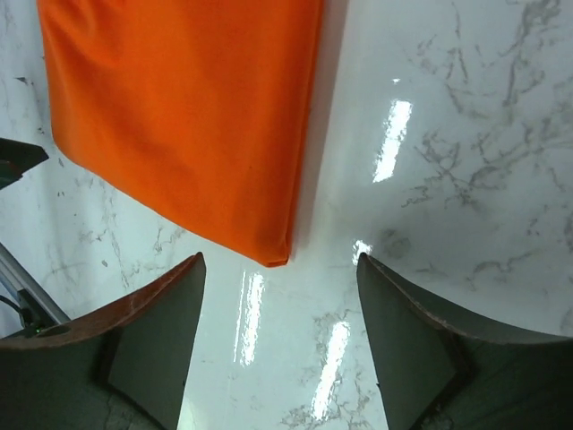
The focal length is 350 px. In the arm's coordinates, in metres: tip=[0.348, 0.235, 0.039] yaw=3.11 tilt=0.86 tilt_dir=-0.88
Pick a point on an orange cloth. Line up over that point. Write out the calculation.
Orange cloth: at (180, 98)
Going straight down, the gripper lands at: (315, 246)
Gap right in the picture: about -0.068 m
Gap up in the picture: about 0.071 m
Picture right, in the arm's axes = (cos(yaw), sin(yaw)) = (cos(3.11), sin(3.11)) = (-1.000, 0.032)
Picture up, in the arm's axes = (-sin(yaw), cos(yaw)) = (-0.032, -1.000)
Move = gap right * picture right + gap up * picture up = -0.068 * (-1.000, 0.032) + 0.071 * (-0.032, -1.000) = (0.066, -0.073) m
Goal = tip + move = (0.348, 0.235) + (0.066, -0.073) = (0.414, 0.162) m
Length of the move = sqrt(0.066^2 + (-0.073)^2) = 0.098 m
Lined up to begin with (within 0.02 m)? 0.098 >= 0.02, so no
